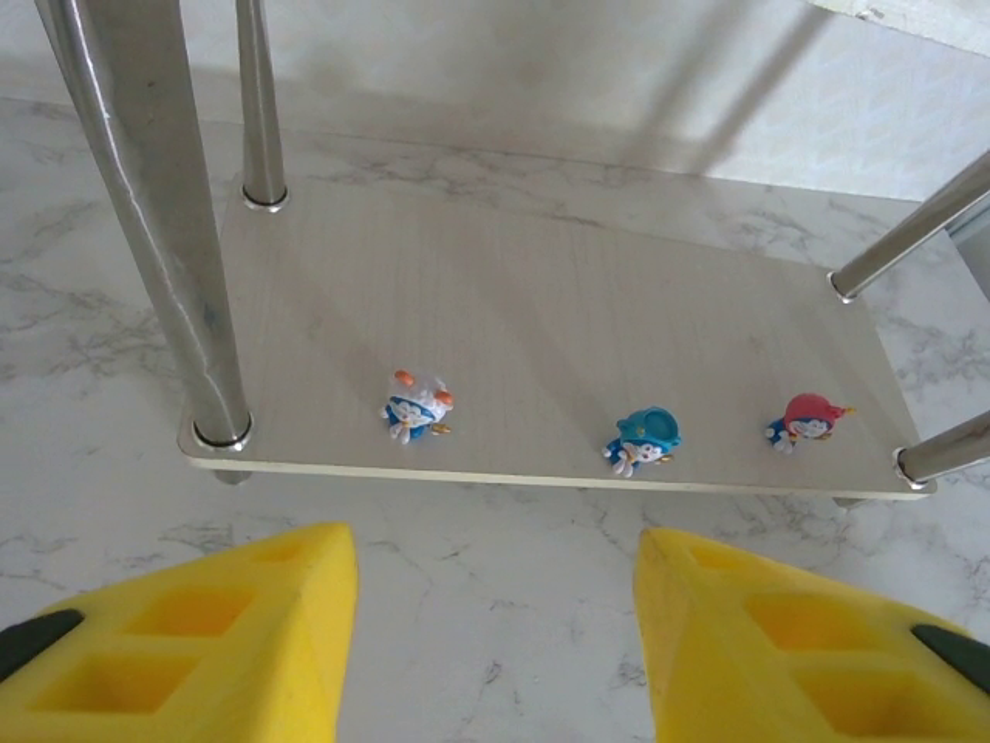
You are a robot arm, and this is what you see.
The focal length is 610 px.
If you kept only the pixel columns with index below width / 2, would the whitish-blue figurine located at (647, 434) still be visible? no
To slide the whitish-blue figurine toward the centre of the photo, which side of it should I push, right or left? right
